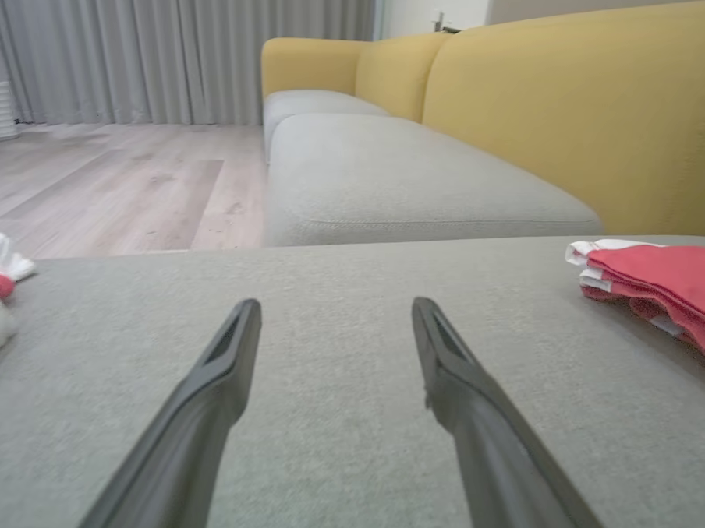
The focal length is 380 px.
Q1. What's the 3D distance the point at (675, 47) to the point at (44, 86) (cm)? Just the number.
A1. 398

Q2. camera to the point at (675, 47) distance pls
In cm, please. Just the number.
A2. 61

Q3. Could you estimate how far the point at (385, 18) is from the camera (cm)? Just the number.
A3. 299

Q4. Which is the far one, the point at (44, 86) or the point at (144, 149)?
A4. point at (44, 86)

Q5. Tell me how far into the scene the point at (35, 107) sits, measured from the camera. In cm, please. Just the number.
A5. 299

